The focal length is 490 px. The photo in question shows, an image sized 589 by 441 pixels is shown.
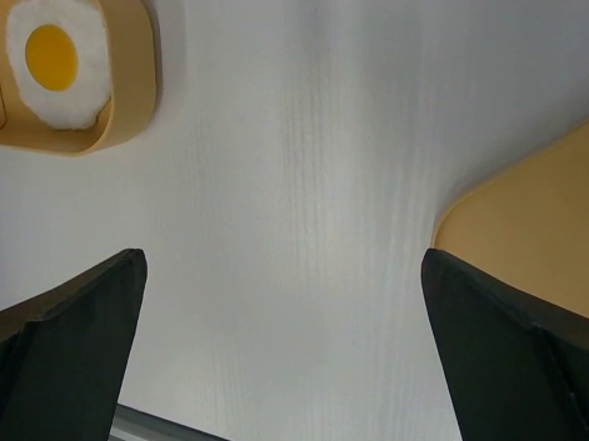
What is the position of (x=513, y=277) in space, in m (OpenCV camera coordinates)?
(0.104, 0.027, 0.236)

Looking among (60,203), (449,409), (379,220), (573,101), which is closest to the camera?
(573,101)

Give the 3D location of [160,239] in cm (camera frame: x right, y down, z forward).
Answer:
(-8.8, 1.2, 32.1)

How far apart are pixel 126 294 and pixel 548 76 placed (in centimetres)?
18.9

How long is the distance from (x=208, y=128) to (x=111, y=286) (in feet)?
0.567

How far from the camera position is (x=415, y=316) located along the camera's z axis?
26.8cm

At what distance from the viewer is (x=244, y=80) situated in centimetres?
26.1

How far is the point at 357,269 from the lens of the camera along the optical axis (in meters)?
0.272

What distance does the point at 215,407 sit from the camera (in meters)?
0.353

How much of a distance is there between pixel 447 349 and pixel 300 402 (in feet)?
0.697

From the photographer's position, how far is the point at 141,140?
0.301 metres

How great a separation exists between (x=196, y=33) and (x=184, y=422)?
10.97 inches

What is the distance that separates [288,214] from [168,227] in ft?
0.285

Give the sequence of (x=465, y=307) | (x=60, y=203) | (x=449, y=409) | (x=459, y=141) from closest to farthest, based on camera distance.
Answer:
(x=465, y=307) → (x=459, y=141) → (x=449, y=409) → (x=60, y=203)

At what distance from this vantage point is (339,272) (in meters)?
0.278

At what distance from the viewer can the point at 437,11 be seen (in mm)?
214

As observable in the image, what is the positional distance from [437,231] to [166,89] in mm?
171

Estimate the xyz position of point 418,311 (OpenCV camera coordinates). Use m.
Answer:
(0.066, 0.049, 0.267)

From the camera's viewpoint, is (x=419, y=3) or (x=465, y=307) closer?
(x=465, y=307)

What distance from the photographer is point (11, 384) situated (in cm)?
7.8

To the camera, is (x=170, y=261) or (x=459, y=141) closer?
(x=459, y=141)

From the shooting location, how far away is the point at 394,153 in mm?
243

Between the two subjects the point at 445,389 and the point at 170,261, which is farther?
the point at 170,261
